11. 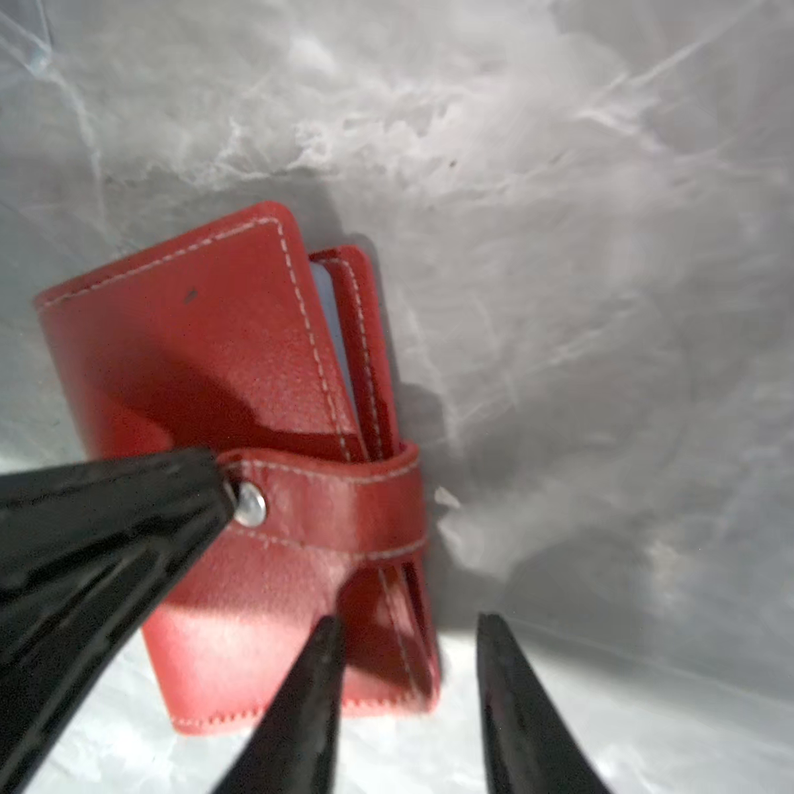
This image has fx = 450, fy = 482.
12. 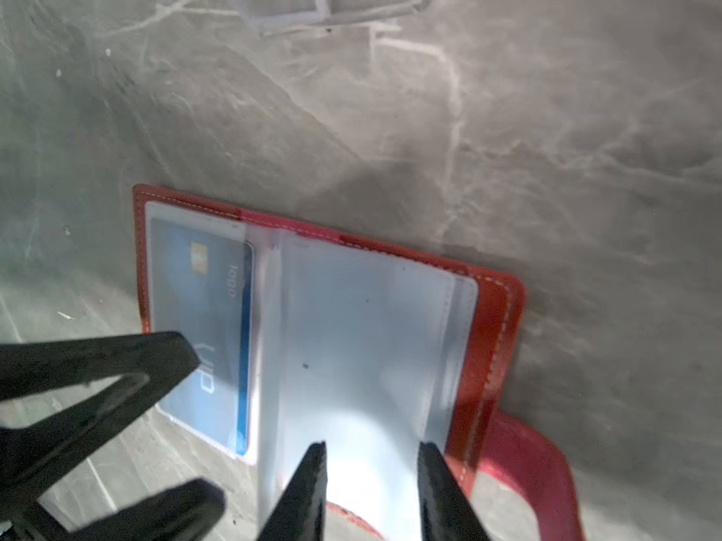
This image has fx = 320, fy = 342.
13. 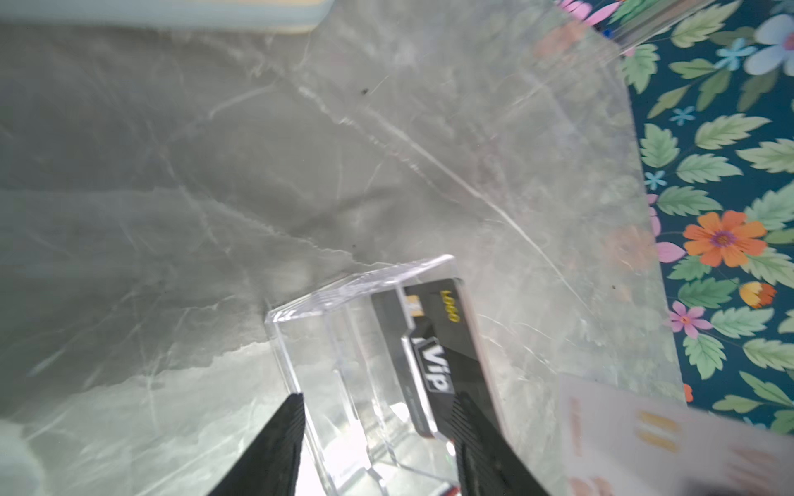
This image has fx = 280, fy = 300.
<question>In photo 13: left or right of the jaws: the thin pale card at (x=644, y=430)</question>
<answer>right</answer>
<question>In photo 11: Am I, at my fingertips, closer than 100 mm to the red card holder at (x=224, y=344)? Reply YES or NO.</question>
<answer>YES</answer>
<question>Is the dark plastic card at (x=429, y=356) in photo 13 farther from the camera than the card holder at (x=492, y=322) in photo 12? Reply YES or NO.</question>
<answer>YES</answer>
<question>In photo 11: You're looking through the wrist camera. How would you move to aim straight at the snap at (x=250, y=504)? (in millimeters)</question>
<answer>left by 31 and up by 25</answer>
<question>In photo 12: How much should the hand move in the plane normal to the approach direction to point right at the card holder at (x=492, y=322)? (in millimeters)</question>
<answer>right by 38 and up by 33</answer>
